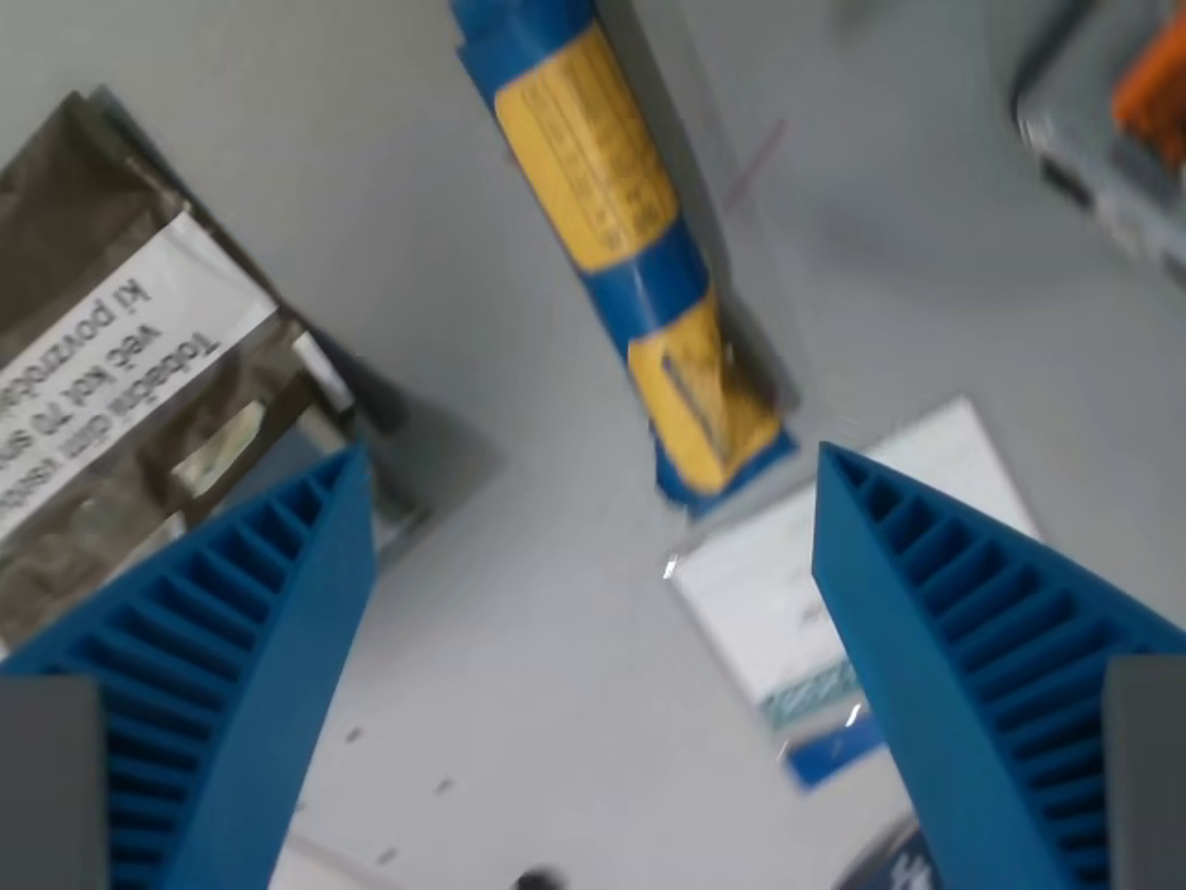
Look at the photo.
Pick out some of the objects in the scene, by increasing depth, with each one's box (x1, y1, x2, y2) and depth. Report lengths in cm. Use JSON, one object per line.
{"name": "blue and yellow tube", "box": [452, 0, 795, 514], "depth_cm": 26.6}
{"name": "brown tobacco pouch", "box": [0, 95, 321, 647], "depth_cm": 32.6}
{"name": "white blue packet", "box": [665, 397, 1038, 790], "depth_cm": 35.6}

